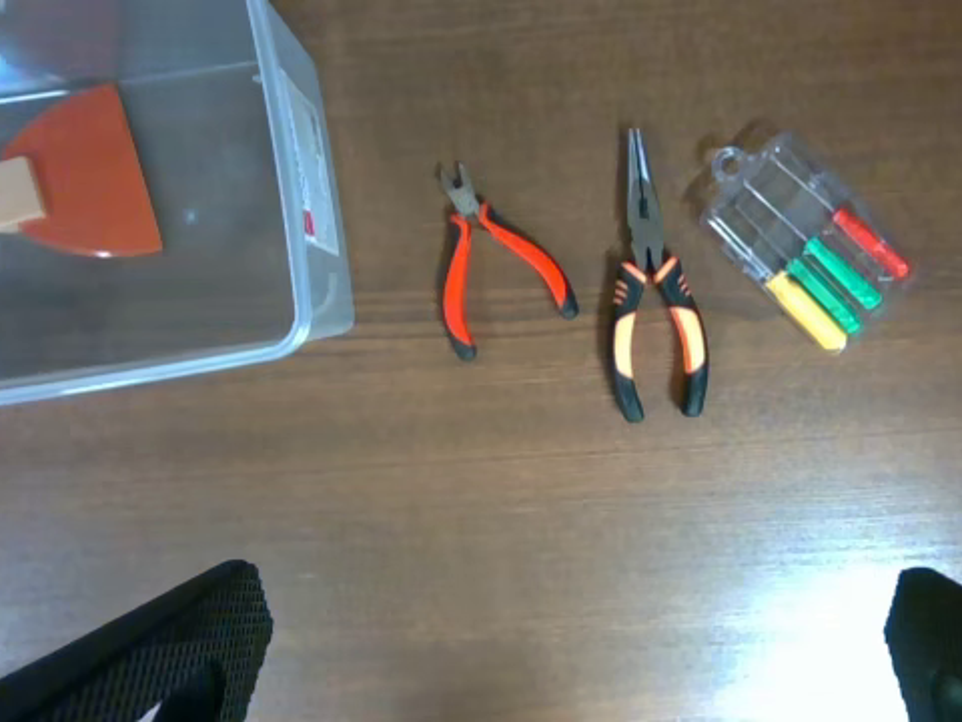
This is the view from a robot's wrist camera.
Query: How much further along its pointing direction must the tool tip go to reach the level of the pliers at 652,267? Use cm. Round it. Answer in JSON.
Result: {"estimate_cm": 30}
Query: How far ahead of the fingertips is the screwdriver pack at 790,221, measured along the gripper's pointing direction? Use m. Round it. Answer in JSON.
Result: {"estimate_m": 0.31}
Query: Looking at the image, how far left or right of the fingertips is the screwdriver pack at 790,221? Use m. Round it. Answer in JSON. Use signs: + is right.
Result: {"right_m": 0.12}
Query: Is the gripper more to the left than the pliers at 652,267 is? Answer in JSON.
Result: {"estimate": true}
